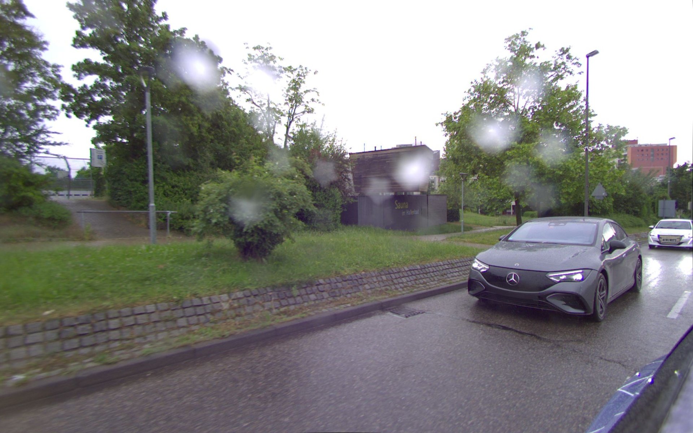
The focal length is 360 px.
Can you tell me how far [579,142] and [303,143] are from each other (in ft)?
65.0

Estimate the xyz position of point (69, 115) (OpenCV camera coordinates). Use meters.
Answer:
(-11.77, -4.03, 15.48)

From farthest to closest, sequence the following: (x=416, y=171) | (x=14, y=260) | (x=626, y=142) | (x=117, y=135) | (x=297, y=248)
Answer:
(x=416, y=171), (x=626, y=142), (x=117, y=135), (x=297, y=248), (x=14, y=260)

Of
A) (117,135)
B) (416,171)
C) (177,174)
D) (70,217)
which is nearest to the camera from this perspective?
(70,217)

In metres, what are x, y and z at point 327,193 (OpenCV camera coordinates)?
(-0.78, -1.00, 19.83)

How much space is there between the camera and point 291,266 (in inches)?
245

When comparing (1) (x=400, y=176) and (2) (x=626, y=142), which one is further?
(1) (x=400, y=176)

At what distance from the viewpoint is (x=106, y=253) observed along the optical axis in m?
5.71

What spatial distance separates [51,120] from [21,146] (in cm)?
181

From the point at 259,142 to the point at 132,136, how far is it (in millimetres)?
6610

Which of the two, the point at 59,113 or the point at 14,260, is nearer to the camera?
the point at 14,260

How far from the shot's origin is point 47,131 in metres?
13.4

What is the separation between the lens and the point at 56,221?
11374mm

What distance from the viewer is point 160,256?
221 inches

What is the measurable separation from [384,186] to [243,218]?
2613 centimetres

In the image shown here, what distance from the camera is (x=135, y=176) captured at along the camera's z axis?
14829mm

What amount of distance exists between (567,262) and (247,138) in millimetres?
18540

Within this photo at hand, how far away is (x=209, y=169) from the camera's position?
15536 millimetres

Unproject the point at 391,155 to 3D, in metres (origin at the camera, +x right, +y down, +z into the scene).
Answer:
(4.29, -4.69, 30.73)

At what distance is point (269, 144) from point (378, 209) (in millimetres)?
11230

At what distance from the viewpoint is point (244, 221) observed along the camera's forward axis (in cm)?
591

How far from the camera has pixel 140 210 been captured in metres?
12.6

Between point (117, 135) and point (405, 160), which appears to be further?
point (405, 160)
